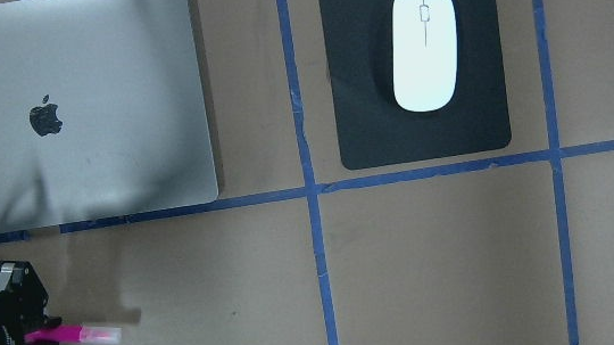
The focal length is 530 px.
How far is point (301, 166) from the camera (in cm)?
50.5
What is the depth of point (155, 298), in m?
0.518
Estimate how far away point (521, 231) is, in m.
0.511
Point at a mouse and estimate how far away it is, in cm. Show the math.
Location: (423, 9)
Edges: (392, 49), (456, 49)
Size in the image = 456 - 392 = 64 px
Actual size ≈ 5.7 cm
Depth = focal length × actual size / size in the image = 530 × 5.7 / 64 = 47.2 cm
